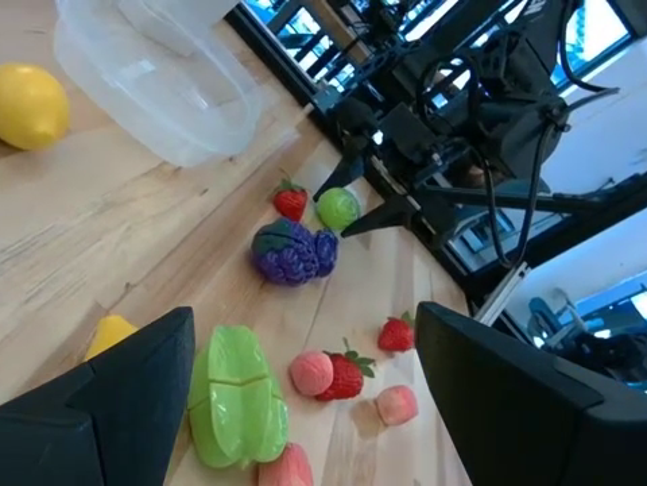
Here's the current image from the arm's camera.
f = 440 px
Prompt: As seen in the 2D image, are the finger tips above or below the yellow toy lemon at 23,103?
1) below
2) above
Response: 1) below

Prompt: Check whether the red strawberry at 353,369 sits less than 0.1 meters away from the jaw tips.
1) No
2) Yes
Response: 1) No

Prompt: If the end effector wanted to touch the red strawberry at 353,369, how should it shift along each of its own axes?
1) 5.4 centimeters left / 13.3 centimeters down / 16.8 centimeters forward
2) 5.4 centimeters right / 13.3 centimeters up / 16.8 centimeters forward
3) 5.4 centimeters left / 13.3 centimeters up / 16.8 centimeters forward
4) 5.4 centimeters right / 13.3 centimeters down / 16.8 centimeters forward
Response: 4) 5.4 centimeters right / 13.3 centimeters down / 16.8 centimeters forward

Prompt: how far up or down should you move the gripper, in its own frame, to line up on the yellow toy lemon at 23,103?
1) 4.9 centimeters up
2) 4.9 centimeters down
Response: 1) 4.9 centimeters up

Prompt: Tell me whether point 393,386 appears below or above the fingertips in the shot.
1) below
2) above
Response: 1) below

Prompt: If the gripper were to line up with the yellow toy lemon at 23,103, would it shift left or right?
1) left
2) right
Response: 1) left

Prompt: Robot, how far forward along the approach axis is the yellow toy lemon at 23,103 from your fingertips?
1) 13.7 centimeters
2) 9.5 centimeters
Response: 1) 13.7 centimeters

